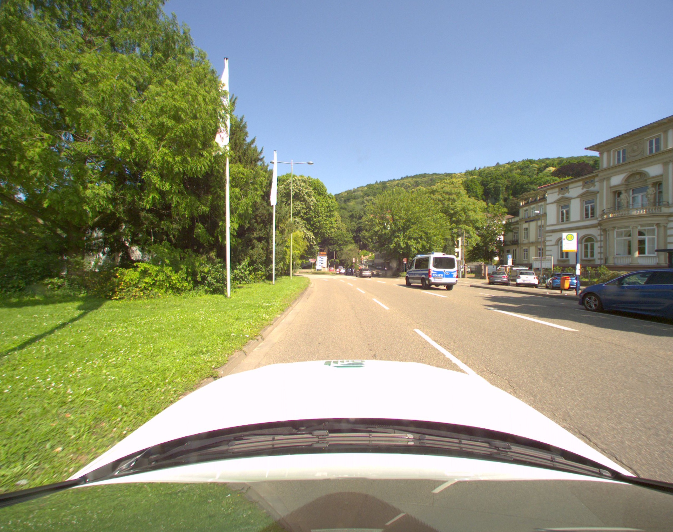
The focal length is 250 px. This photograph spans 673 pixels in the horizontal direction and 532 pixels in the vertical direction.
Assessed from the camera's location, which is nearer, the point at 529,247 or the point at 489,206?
the point at 529,247

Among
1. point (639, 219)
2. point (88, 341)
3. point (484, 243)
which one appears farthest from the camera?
point (484, 243)

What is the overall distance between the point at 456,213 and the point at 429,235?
20469 mm

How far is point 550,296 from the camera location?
1453 centimetres

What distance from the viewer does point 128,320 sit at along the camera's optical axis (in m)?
6.17

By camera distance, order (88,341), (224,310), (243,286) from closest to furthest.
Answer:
1. (88,341)
2. (224,310)
3. (243,286)

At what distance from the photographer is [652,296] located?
715 centimetres

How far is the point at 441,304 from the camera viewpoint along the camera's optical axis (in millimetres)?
9855

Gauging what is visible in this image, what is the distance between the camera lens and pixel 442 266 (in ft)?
53.5

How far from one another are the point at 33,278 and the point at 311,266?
70.9m

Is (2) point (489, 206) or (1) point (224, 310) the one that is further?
(2) point (489, 206)

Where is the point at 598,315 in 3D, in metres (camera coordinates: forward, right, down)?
(7.83, 7.99, 1.57)

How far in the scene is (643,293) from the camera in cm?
740

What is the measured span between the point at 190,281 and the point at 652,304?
15.7m

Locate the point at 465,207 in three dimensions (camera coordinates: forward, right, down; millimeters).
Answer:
(51187, 25288, -11408)

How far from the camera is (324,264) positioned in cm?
5825

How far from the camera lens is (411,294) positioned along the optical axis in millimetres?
13358

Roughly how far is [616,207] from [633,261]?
656cm

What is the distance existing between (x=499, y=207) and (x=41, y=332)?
69.2 meters

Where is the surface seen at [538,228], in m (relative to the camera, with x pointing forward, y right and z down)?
(48.21, 37.86, -6.76)

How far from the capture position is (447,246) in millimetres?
48962

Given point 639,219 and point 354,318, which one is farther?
point 639,219

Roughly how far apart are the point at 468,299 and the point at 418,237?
104 feet
